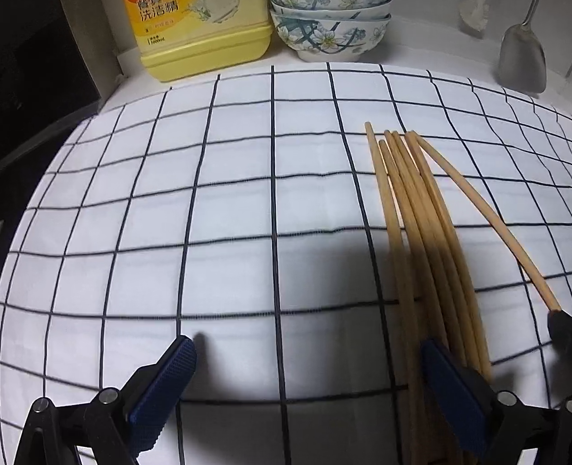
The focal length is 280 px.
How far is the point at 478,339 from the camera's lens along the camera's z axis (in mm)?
99

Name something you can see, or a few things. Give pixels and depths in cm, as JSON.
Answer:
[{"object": "checked cloth", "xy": [217, 229], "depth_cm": 14.4}]

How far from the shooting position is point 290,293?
122mm

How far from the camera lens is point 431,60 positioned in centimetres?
26.4

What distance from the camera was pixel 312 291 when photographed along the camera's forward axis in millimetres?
122

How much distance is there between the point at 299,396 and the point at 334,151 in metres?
0.139

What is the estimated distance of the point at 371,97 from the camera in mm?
195

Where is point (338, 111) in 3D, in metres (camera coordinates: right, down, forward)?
(0.037, -0.090, 0.188)

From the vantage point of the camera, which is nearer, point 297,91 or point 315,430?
point 315,430

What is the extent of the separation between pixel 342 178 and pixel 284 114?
0.072 m

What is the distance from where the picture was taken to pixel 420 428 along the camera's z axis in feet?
0.273

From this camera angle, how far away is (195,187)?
0.160m

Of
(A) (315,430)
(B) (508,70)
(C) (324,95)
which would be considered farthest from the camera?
(B) (508,70)

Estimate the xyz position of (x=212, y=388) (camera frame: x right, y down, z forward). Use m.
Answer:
(-0.033, 0.065, 0.102)

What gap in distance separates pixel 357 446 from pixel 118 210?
0.605 feet

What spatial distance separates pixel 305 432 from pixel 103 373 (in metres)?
0.103

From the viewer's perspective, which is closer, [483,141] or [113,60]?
[483,141]

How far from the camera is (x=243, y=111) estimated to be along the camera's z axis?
19.2cm
